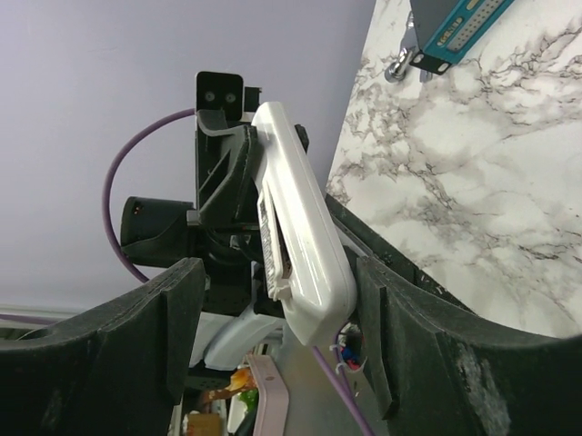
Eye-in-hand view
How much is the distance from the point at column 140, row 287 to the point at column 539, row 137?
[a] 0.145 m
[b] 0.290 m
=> b
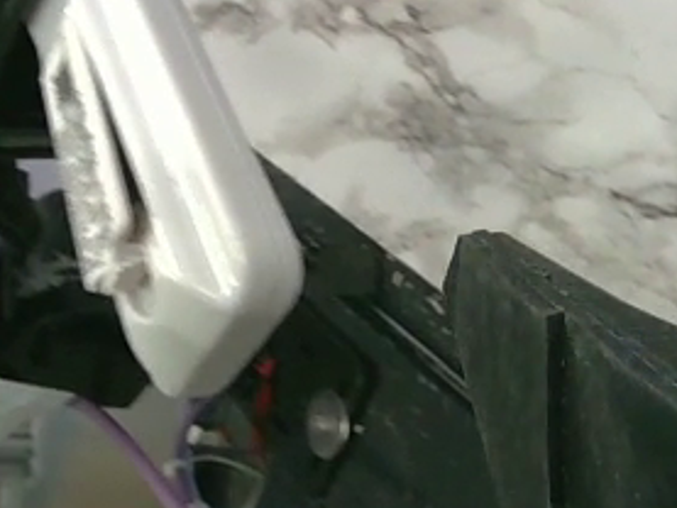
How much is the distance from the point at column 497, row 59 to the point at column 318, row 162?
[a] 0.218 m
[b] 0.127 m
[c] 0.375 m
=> b
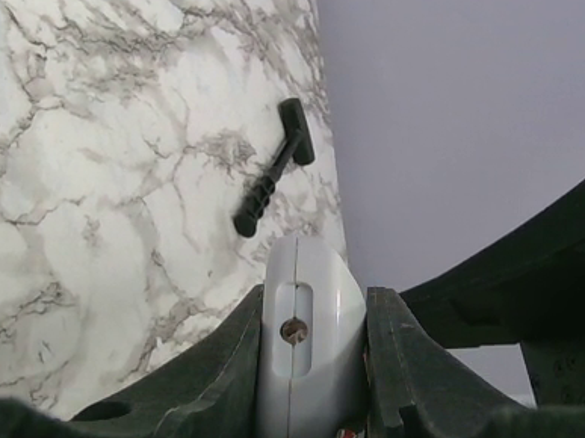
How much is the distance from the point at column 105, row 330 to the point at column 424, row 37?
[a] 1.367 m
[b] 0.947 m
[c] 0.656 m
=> c
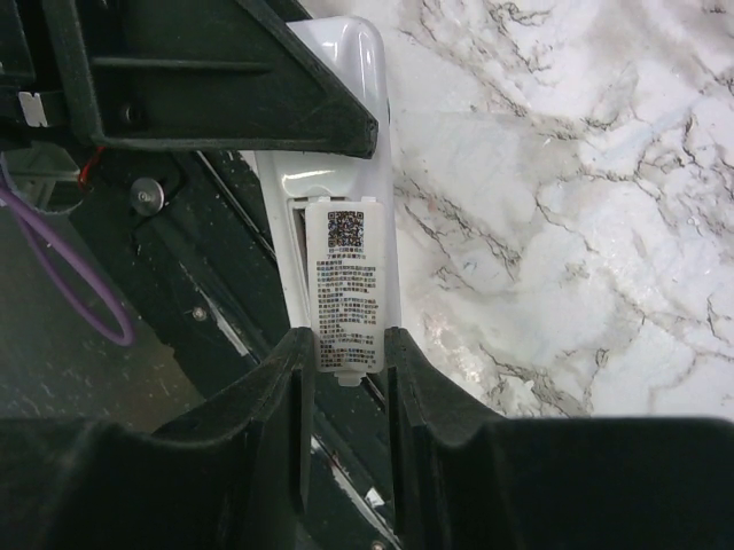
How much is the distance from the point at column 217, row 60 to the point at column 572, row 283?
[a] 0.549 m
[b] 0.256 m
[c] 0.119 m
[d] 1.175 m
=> b
